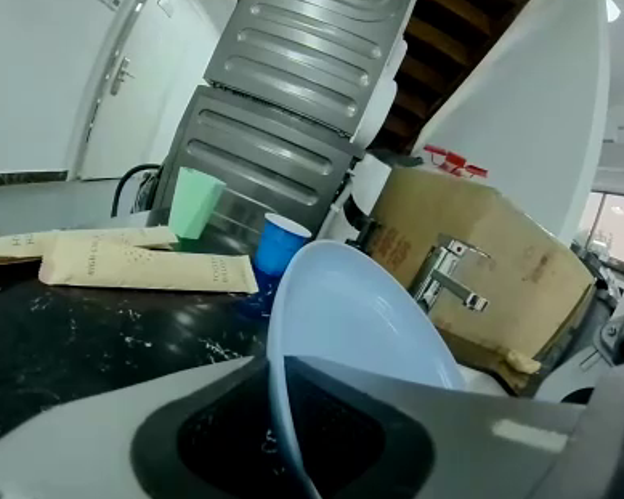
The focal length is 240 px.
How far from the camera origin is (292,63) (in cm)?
55.5

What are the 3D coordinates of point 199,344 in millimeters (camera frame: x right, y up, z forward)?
(-82, -72, 162)

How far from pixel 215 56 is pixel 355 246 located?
25.50 inches

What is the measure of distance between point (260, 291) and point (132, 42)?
8.045 feet

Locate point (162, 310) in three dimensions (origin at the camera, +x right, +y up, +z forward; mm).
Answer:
(-119, -51, 170)

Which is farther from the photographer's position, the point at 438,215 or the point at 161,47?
the point at 161,47

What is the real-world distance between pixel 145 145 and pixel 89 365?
9.471ft

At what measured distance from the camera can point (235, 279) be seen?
9.85 inches

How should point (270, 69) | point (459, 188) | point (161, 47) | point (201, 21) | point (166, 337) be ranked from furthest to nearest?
point (201, 21), point (161, 47), point (270, 69), point (459, 188), point (166, 337)

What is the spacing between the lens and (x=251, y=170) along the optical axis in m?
0.642

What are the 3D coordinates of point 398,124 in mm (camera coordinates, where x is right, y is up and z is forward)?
(802, 1102, 2010)

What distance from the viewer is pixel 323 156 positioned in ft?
2.086

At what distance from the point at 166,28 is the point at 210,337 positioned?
9.215 ft

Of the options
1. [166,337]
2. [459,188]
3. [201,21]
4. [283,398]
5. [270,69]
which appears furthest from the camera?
[201,21]

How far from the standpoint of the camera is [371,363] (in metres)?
0.176

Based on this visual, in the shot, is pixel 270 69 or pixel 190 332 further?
pixel 270 69

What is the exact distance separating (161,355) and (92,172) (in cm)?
245.3

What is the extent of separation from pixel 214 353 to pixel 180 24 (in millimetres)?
2994

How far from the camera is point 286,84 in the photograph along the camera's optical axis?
22.50 inches

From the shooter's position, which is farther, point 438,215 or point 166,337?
point 438,215

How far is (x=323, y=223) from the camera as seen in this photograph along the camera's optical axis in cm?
69.4

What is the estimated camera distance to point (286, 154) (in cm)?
63.1

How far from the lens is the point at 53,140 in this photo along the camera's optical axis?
1059 mm
